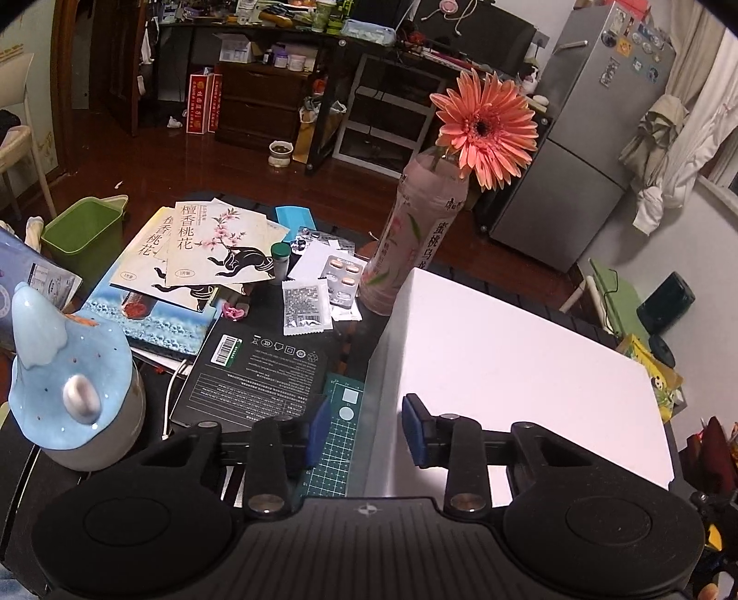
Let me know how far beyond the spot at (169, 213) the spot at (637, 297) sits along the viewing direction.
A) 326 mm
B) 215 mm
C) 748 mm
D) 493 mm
C)

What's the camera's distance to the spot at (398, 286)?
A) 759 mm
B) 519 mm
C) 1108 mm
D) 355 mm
D)

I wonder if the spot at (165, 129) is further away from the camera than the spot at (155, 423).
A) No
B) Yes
B)

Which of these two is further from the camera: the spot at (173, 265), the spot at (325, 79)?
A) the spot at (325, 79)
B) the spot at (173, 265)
A)

